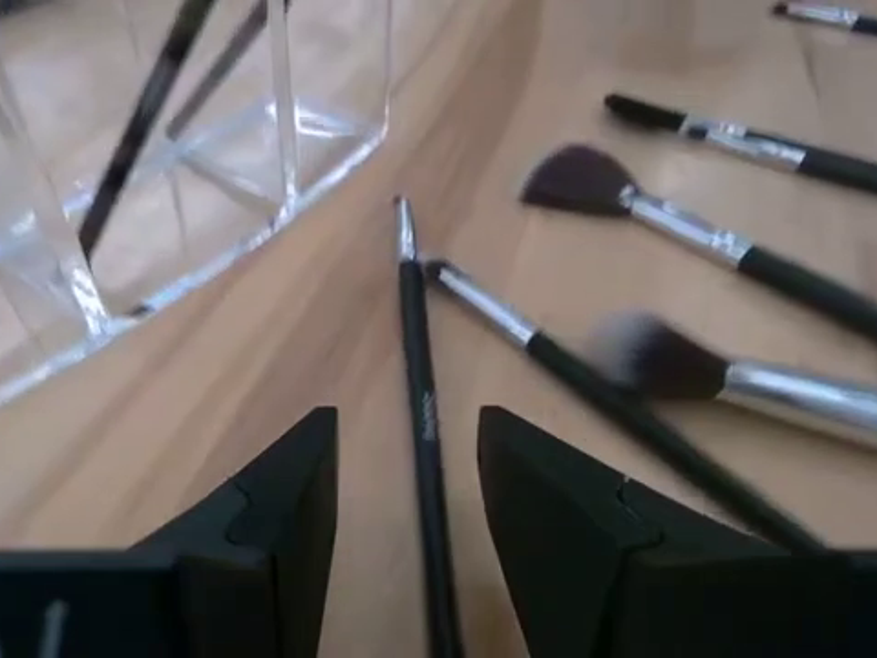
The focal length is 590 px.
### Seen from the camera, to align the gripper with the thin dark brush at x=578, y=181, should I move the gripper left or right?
right

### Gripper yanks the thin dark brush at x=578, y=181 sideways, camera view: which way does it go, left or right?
left

